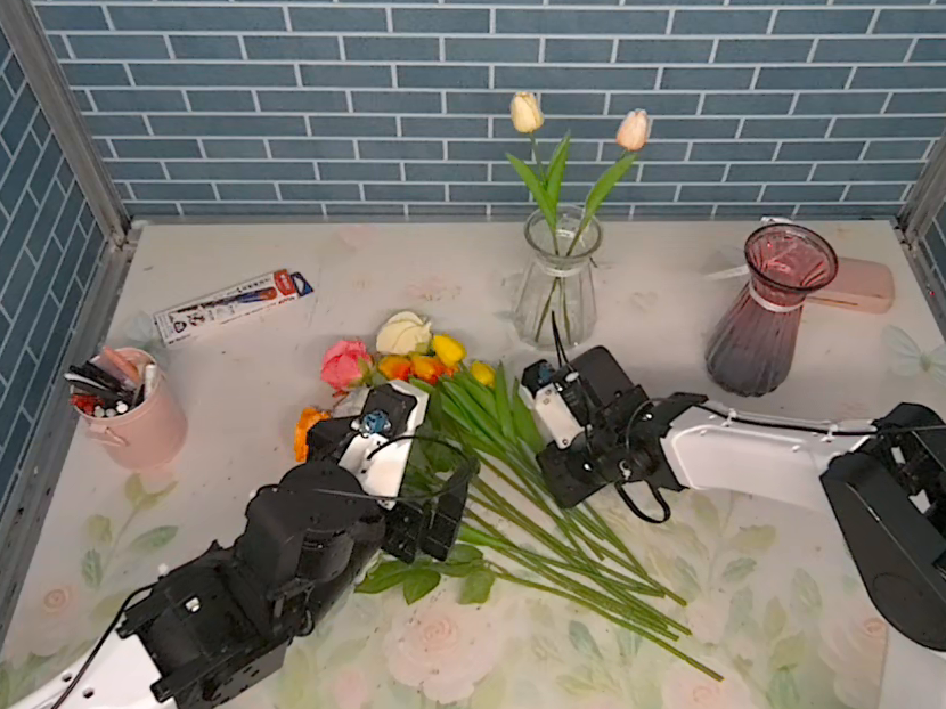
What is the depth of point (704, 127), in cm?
113.9
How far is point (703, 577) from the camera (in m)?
0.900
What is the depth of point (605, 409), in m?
0.768
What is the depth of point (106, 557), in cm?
91.0
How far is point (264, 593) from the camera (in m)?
0.535
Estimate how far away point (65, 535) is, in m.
0.930
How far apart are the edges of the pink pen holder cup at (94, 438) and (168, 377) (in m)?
0.098
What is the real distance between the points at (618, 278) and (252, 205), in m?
0.554
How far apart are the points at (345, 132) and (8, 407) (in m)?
0.539
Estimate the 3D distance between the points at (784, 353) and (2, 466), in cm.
93.5
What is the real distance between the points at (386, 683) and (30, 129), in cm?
79.3
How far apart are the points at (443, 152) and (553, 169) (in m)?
0.251
